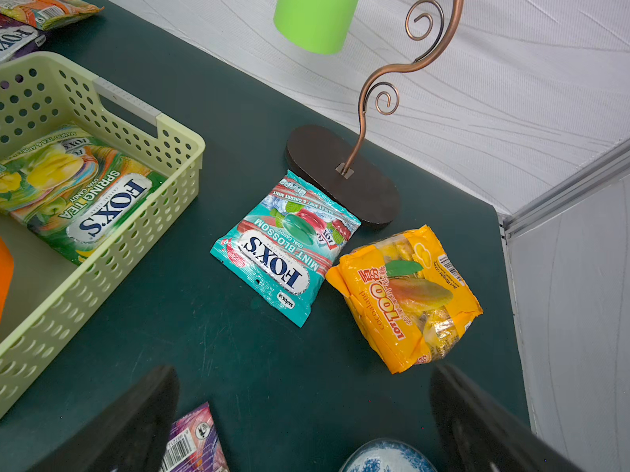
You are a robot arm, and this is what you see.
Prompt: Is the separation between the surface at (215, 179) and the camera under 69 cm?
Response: yes

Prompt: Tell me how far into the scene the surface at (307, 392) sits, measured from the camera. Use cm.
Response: 29.1 cm

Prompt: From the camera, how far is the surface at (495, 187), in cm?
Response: 57.2 cm

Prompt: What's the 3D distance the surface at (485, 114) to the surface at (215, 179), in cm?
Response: 46.9 cm

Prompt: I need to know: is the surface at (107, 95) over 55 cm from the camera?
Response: no

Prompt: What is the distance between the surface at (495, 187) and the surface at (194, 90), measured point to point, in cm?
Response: 61.9 cm

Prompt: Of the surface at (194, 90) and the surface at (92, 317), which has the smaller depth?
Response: the surface at (92, 317)

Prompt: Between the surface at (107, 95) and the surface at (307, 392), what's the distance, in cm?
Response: 37.6 cm

